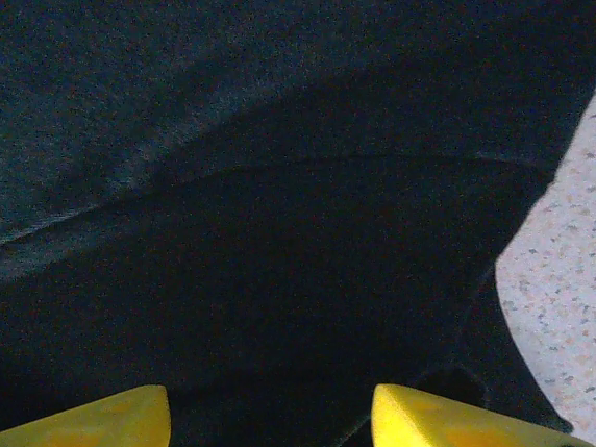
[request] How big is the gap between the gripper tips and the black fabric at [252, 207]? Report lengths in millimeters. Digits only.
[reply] 53
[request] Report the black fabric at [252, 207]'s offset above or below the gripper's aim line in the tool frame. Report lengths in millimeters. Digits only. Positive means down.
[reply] -33
